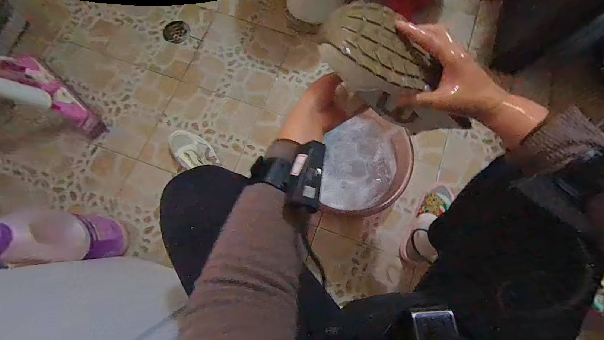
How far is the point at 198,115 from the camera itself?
0.808 metres

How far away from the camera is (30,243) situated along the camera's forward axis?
1.614ft

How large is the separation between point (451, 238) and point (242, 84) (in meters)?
0.728

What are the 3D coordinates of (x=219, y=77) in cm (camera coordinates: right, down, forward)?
(-27.0, -30.3, 84.4)

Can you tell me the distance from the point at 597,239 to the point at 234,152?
0.747 m

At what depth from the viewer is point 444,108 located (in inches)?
13.03

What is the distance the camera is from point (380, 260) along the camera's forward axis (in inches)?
28.66

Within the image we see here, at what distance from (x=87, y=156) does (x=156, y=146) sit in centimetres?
19.3

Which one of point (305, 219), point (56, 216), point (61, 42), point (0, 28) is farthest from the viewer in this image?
point (61, 42)

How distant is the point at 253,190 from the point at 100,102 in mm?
805

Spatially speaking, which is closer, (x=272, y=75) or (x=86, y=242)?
(x=86, y=242)

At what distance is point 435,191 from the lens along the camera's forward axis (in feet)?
2.466

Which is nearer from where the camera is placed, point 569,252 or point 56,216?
point 569,252

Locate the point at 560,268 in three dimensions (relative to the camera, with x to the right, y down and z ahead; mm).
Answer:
(331, 126, 329)

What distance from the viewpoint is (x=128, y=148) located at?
2.622 ft

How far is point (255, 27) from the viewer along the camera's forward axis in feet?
2.918

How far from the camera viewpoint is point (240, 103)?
2.742ft

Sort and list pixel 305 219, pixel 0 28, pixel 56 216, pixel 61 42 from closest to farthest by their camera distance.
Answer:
pixel 305 219 → pixel 56 216 → pixel 0 28 → pixel 61 42

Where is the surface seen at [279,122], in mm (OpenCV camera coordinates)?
(-73, -155, 831)

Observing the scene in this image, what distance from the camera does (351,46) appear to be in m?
0.295

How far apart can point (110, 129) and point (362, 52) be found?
83.6 cm

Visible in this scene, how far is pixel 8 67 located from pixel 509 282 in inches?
48.34

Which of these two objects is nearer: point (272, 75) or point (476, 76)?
point (476, 76)
